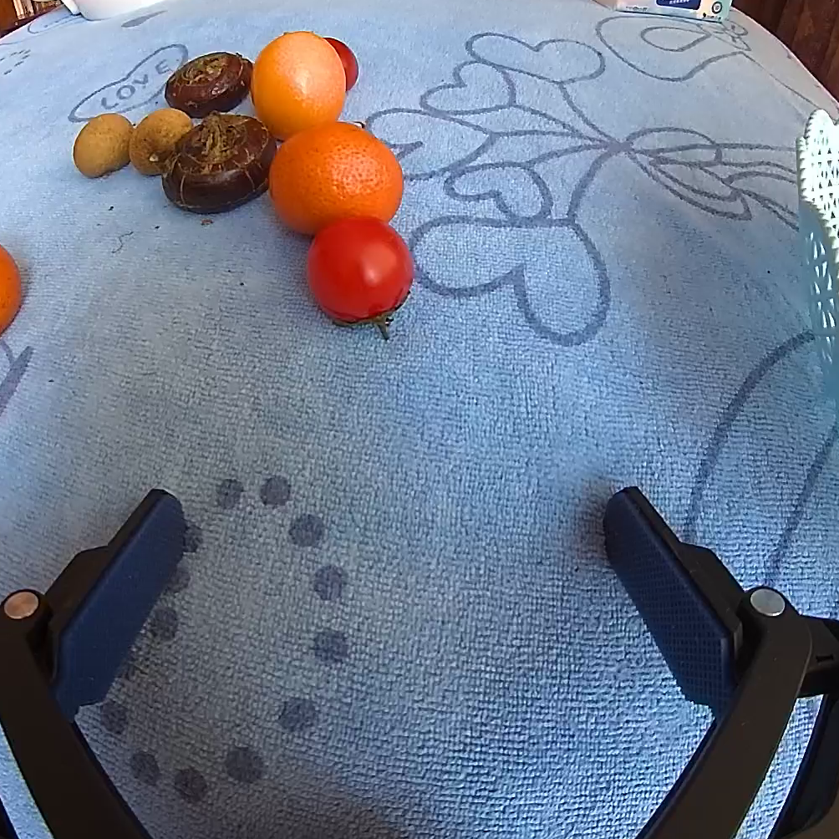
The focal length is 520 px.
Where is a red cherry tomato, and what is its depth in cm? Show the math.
Location: (360, 265)
Opposite edges: (341, 322), (376, 219)
Span in the image = sqrt((376 - 341)^2 + (322 - 219)^2) = 109 px
Physical span ≈ 2.8 cm
Depth = focal length * physical span / span in the image = 520 * 2.8 / 109 = 13.4 cm
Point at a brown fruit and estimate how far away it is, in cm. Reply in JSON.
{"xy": [160, 129], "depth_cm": 16.8}
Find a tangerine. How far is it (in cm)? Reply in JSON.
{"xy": [333, 171], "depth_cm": 13.2}
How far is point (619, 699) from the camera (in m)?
0.080
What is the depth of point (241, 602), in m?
0.096
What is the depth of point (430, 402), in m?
0.124
